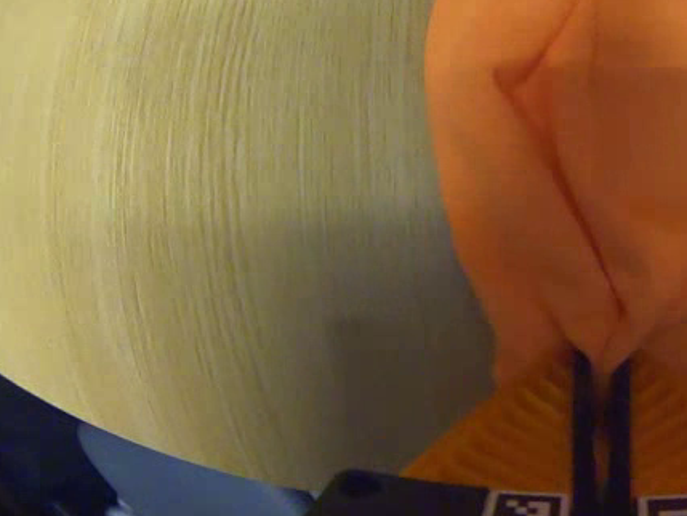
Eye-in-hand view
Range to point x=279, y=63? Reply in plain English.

Approximately 6.8 in.

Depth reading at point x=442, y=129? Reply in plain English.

Roughly 5.8 in from the viewpoint.

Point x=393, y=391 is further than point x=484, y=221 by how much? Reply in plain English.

Looks like 0.9 in.

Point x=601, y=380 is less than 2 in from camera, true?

No

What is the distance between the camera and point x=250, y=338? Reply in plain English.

Close to 7.1 in.

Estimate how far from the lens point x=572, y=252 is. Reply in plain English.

Around 5.2 in.

